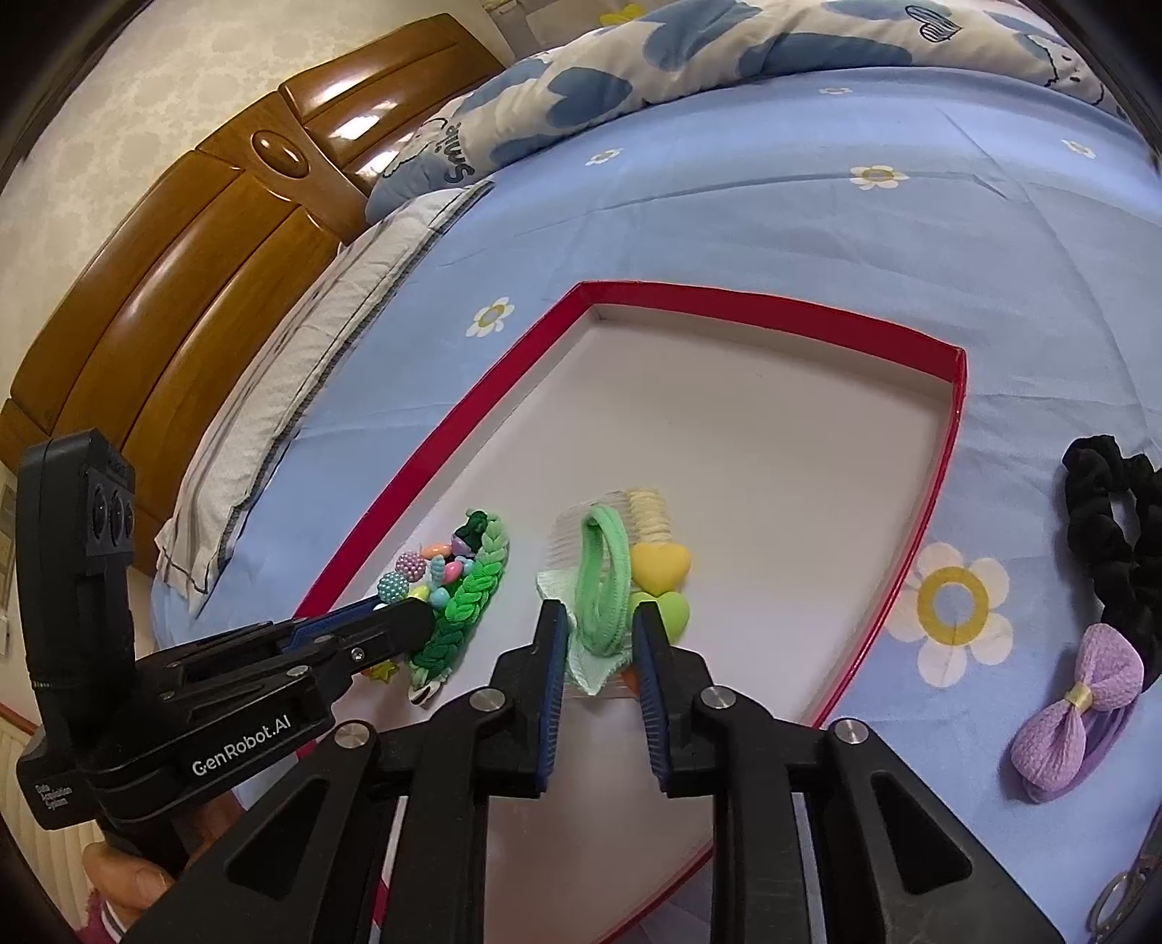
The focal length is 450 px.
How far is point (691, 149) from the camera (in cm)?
34.6
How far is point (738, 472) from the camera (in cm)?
16.3
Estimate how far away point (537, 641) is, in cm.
10.2
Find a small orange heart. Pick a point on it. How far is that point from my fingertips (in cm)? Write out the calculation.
Where the fingertips would meet: pixel (594, 621), depth ≈ 12.9 cm
Small orange heart: pixel (659, 568), depth ≈ 13.8 cm
Forward = object depth − fingertip depth = 13.8 − 12.9 = 0.9 cm
Right of the fingertips ≈ 2.1 cm
Down from the fingertips ≈ -1.4 cm
Straight-line distance = √(forward² + right² + down²) = √(0.9² + 2.1² + (-1.4)²) = 2.7 cm
